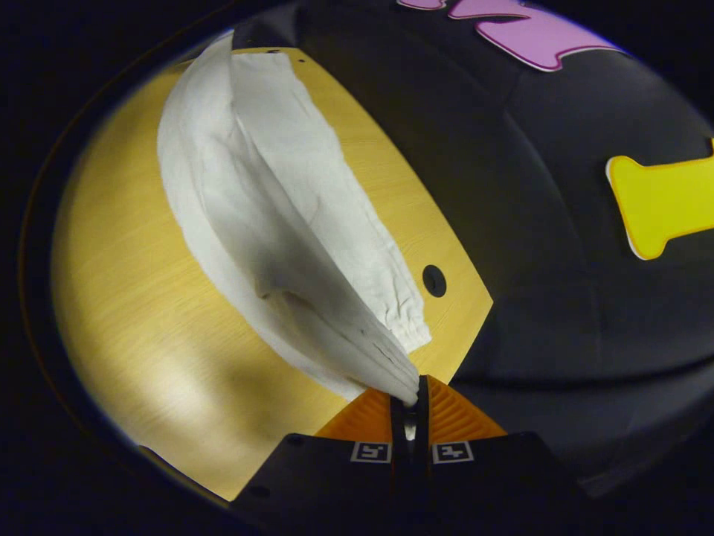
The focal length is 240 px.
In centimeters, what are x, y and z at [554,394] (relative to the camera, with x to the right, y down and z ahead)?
(37.7, 29.4, 28.5)

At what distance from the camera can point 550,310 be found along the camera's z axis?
341 millimetres

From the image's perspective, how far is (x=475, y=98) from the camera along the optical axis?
0.247 meters

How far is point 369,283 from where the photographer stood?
0.907ft

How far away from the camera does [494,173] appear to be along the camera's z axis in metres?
0.310

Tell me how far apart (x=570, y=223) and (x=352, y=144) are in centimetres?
39.1

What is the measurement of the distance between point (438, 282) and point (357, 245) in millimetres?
153

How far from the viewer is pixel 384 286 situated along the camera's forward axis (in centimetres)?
28.2

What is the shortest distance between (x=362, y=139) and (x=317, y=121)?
10.6cm

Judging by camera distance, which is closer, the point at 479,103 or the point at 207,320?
the point at 207,320

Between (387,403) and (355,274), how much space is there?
0.193 meters

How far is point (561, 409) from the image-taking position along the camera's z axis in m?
0.242

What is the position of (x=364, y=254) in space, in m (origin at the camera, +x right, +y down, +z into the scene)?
(0.009, -0.018, 0.290)

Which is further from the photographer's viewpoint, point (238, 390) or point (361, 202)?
point (361, 202)

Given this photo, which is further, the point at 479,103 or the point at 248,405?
the point at 479,103

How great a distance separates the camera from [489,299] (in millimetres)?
434

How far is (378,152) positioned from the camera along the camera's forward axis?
1.310 ft
